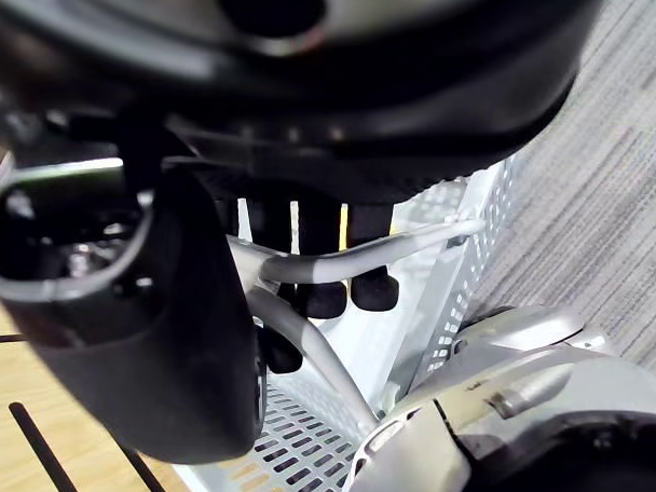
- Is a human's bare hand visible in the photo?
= No, none is visible.
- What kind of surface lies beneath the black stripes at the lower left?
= A light wood-look surface
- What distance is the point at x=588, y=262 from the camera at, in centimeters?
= 53.6
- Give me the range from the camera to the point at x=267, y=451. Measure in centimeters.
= 27.1
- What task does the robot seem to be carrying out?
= Gripping a basket by its handle
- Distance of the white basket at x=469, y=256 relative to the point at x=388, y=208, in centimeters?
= 11.5
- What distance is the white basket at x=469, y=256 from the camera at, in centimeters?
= 20.0
